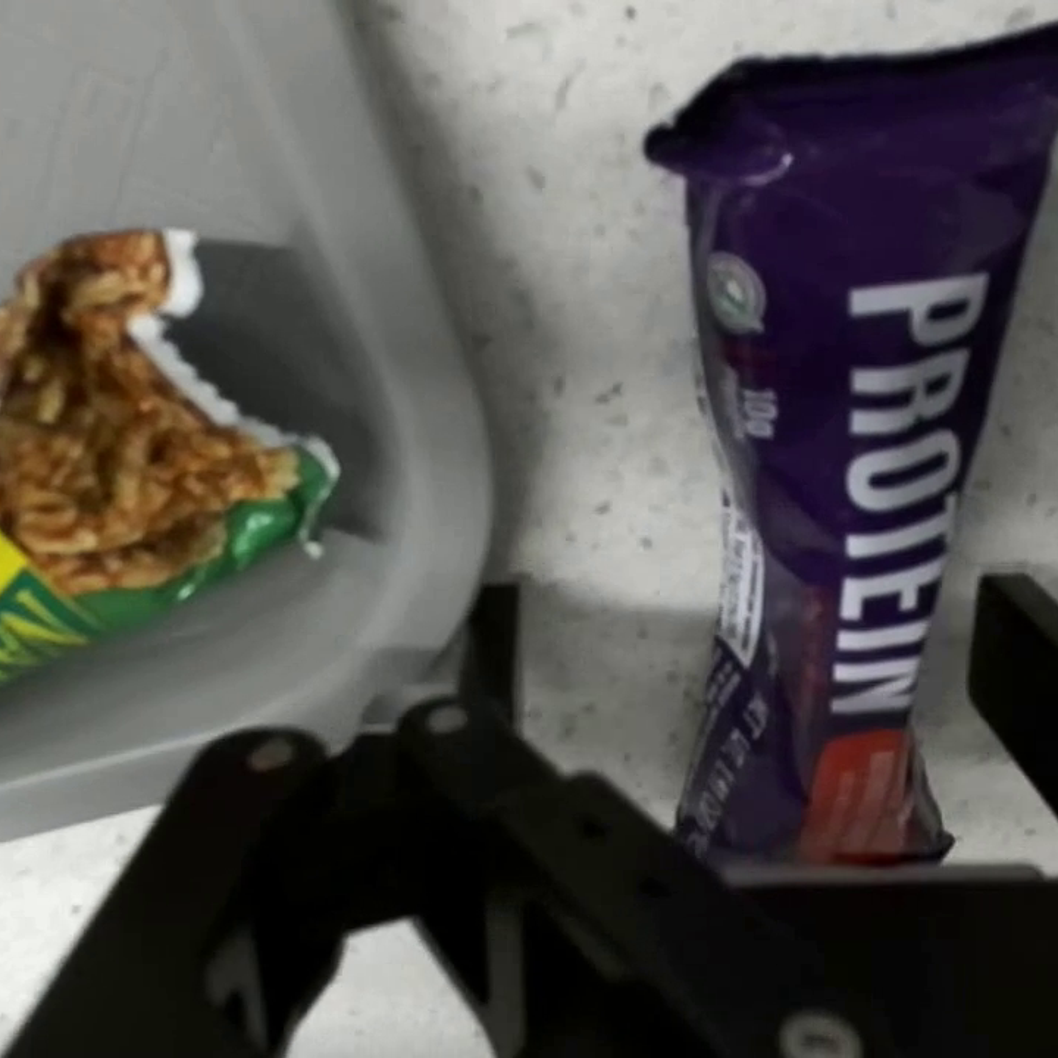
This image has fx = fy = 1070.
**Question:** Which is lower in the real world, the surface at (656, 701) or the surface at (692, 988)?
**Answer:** The surface at (656, 701).

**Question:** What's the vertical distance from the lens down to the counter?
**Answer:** Roughly 5.1 inches.

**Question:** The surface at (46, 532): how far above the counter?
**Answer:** Roughly 1.0 inches.

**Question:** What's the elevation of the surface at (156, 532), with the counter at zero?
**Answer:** Roughly 0.8 inches.

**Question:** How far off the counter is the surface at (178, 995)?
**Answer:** Roughly 3.2 inches.

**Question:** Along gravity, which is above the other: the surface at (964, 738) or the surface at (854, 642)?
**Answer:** The surface at (854, 642).

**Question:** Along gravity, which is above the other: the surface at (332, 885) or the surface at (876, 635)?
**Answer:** The surface at (332, 885).

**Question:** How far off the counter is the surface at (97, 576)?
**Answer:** Roughly 1.0 inches.

